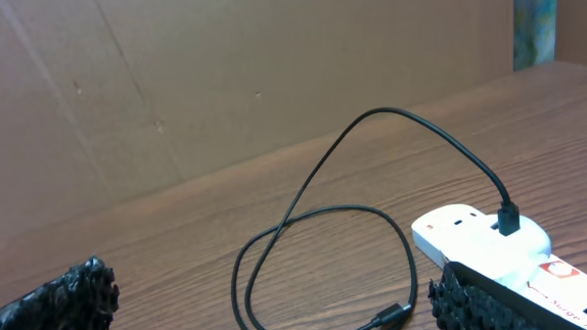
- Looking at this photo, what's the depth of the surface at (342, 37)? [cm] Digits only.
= 57.3
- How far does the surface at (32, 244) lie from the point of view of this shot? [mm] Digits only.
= 598
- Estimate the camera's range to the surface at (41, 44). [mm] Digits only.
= 522
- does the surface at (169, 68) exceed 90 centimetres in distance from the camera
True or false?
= false
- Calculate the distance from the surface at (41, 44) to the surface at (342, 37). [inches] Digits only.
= 19.9
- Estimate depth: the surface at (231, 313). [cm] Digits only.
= 32.9
